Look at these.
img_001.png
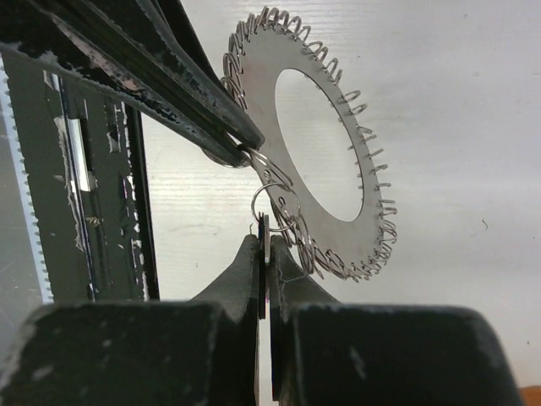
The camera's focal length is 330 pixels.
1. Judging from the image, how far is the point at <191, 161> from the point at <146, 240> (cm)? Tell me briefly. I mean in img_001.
My estimate is 9.6 cm.
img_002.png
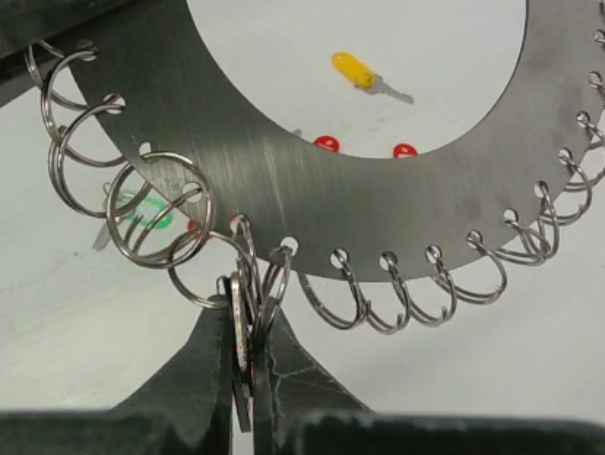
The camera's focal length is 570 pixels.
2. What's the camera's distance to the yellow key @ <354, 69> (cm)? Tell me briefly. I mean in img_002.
Its depth is about 53.0 cm.
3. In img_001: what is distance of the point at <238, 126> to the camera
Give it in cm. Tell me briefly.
The camera is 9.7 cm from the point at <238, 126>.
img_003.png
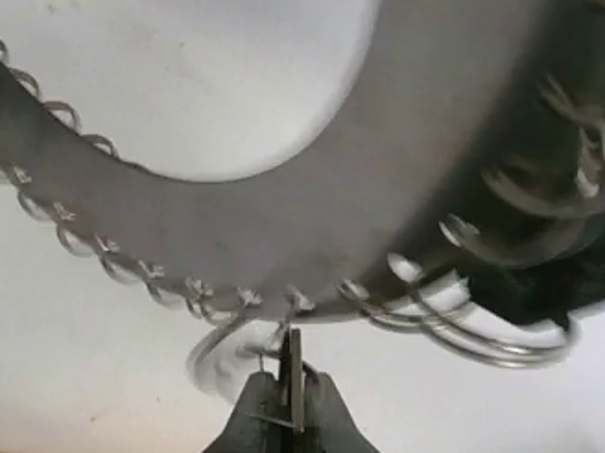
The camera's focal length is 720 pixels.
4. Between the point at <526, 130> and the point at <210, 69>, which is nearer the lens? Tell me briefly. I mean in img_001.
Pretty sure it's the point at <210, 69>.
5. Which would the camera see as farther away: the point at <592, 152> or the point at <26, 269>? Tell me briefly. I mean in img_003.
The more distant is the point at <26, 269>.
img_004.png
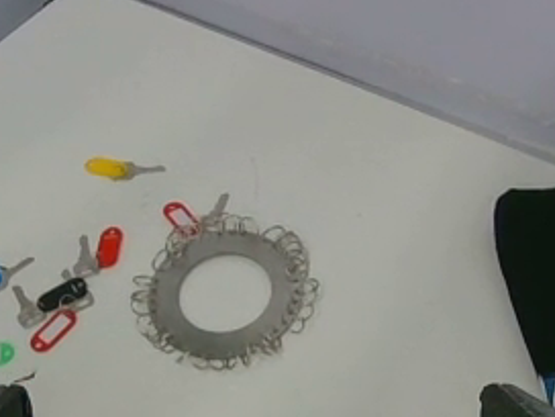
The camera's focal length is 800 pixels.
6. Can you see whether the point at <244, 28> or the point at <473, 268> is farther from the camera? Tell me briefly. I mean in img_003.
Looks like the point at <244, 28>.
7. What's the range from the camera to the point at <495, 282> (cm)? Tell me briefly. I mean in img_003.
I'd estimate 9.9 cm.
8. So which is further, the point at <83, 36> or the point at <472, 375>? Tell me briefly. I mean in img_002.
Looks like the point at <472, 375>.
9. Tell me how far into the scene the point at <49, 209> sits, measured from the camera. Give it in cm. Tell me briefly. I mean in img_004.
It's roughly 80.2 cm from the lens.
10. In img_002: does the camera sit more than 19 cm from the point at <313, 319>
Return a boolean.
True
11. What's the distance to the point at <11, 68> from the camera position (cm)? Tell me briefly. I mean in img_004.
About 95.7 cm from the camera.
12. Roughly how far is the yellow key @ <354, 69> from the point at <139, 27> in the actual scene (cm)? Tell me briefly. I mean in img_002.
That's roughly 44.1 cm.
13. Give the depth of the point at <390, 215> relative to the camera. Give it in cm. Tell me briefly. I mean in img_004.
It's about 76.0 cm away.
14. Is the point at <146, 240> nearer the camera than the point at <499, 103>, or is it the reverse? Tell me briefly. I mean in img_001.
That's the point at <499, 103>.
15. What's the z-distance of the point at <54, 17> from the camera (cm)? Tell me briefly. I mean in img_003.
24.9 cm, roughly.
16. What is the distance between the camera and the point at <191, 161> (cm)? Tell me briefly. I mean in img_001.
The depth is 30.4 cm.
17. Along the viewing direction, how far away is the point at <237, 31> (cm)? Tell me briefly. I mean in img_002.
Roughly 54.2 cm.
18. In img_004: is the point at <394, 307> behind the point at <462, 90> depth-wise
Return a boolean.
False
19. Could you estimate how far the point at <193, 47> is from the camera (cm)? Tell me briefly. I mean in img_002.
11.3 cm from the camera.
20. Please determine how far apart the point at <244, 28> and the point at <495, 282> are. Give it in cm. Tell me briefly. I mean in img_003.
About 19.4 cm, straight-line.
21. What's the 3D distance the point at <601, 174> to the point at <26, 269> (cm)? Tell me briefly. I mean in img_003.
It's about 27.0 cm.
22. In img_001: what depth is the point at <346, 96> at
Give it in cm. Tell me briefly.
Around 27.1 cm.
